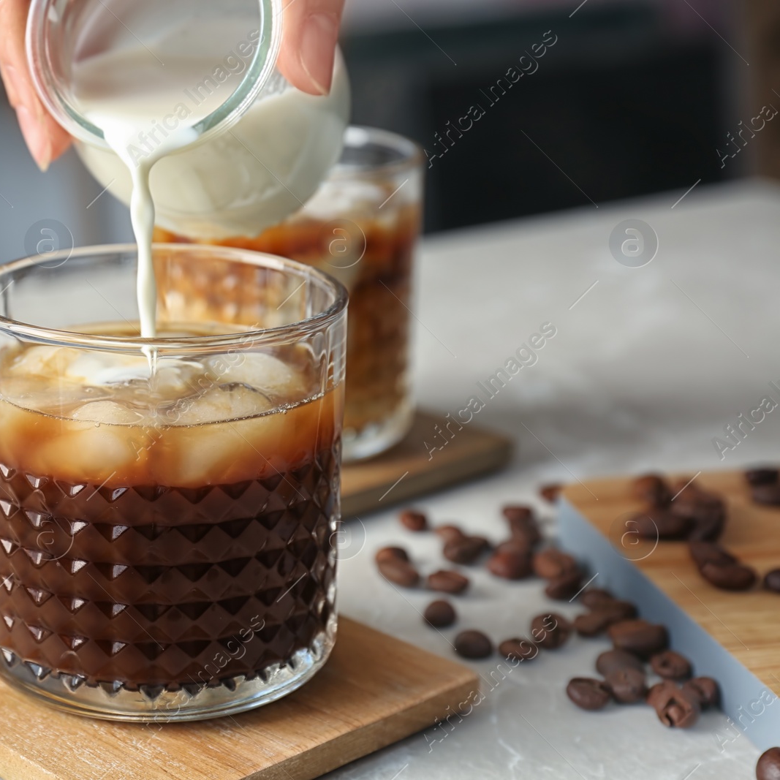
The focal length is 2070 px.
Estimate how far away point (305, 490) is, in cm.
45.2
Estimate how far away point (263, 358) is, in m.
0.440
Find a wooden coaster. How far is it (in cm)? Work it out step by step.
Location: (422, 463)
Endpoints: (341, 493), (506, 436)
Size in the image = √((506 - 341)² + (493 - 436)²) = 175 px
Real size ≈ 5.0 cm
Distance = focal length × real size / size in the image = 2070 × 5.0 / 175 = 59.1 cm
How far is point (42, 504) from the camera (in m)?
0.445
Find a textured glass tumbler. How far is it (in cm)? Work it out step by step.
Location: (156, 479)
Endpoints: (156, 718), (159, 245)
Size in the image = √((159 - 156)² + (718 - 245)²) = 473 px
Real size ≈ 10.2 cm
Distance = focal length × real size / size in the image = 2070 × 10.2 / 473 = 44.6 cm
